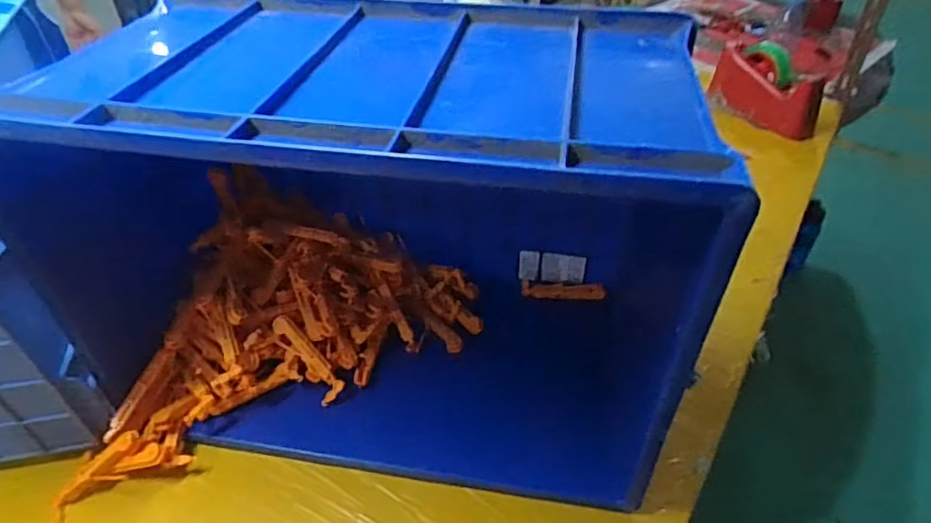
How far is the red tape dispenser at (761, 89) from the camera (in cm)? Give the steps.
Endpoints: (713, 73), (818, 114)
Real size ≈ 20.2 cm
Size in pixels = √((818 - 713)² + (114 - 73)²) = 113 px
Focal length ≈ 590 px
Distance from the camera = focal length × real size / size in pixels = 590 × 20.2 / 113 = 105.5 cm
